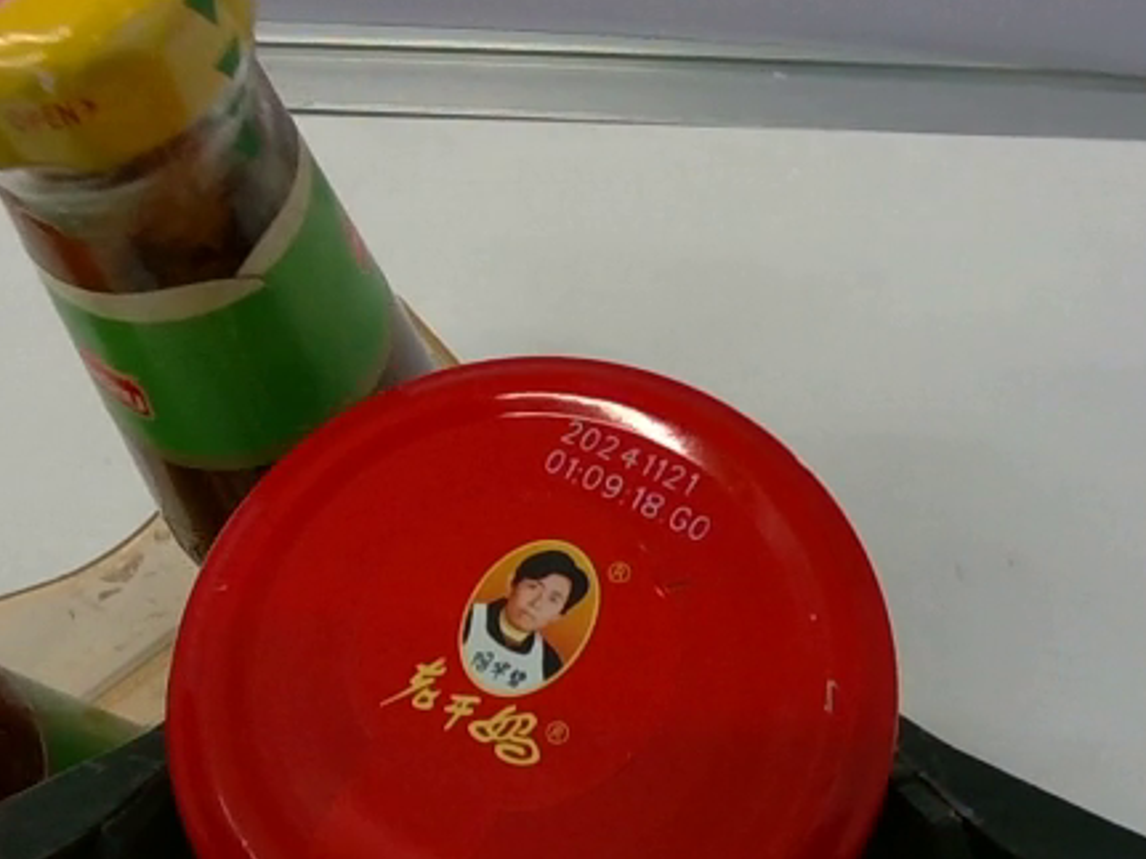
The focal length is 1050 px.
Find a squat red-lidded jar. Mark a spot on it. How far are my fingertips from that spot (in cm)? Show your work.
Where the fingertips would meet: at (538, 682), depth ≈ 14.9 cm
Squat red-lidded jar: at (533, 684), depth ≈ 8.8 cm
Ahead = object depth − fingertip depth = 8.8 − 14.9 = -6.1 cm
Right of the fingertips ≈ -0.1 cm
Down from the fingertips ≈ -0.8 cm
Straight-line distance = √(ahead² + right² + down²) = √((-6.1)² + (-0.1)² + (-0.8)²) = 6.2 cm
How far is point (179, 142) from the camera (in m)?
0.097
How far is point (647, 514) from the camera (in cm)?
9.4
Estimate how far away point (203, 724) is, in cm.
9.0
